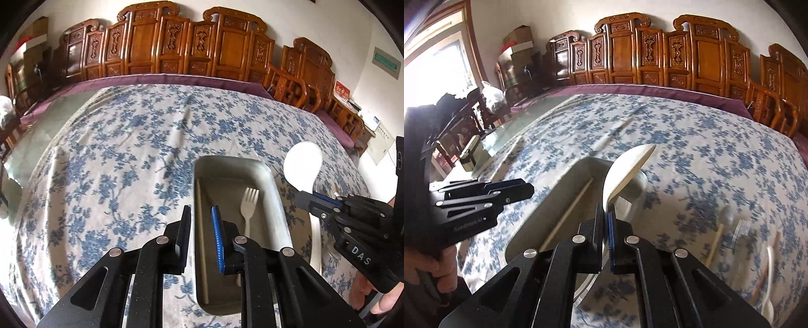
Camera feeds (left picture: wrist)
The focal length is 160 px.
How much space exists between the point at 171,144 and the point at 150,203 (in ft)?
0.447

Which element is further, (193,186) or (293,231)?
(293,231)

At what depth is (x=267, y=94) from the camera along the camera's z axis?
948 millimetres

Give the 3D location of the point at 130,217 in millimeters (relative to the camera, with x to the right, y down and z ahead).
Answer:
(-105, 67, 206)

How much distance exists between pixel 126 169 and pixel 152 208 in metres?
0.095

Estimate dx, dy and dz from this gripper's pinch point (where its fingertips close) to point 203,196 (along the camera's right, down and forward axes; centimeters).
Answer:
(0.2, 0.5, 11.3)

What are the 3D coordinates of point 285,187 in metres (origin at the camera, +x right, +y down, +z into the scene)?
(0.171, 0.031, 0.284)

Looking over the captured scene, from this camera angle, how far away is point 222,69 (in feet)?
3.332

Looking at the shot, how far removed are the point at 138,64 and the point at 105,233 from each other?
1.257 meters

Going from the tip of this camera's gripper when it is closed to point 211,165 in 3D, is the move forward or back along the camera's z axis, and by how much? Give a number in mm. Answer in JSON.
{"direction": "forward", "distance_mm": 109}

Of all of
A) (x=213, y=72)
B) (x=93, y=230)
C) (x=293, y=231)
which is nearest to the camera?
(x=93, y=230)

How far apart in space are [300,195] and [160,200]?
191 millimetres

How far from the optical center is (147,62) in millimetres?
939

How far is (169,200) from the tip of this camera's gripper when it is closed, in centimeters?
11.5

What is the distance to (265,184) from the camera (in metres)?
0.238

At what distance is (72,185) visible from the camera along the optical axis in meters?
0.215

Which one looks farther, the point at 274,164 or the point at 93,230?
the point at 274,164

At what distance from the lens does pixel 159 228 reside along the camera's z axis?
0.203 m

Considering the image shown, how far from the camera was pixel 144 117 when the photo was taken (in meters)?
0.370

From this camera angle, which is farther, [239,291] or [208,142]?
[208,142]

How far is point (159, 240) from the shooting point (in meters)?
0.078

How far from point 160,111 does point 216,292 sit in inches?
16.62

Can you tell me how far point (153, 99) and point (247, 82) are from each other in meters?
0.923

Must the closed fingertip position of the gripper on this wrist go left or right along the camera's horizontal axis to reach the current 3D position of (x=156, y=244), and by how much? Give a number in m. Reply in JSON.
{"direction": "left", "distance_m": 0.024}

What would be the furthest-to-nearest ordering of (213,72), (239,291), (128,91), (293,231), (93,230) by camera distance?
(213,72) → (128,91) → (293,231) → (93,230) → (239,291)

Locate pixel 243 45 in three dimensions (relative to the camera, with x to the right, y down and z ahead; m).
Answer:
(0.323, -0.990, 0.886)

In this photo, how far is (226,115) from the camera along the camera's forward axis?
16.81 inches
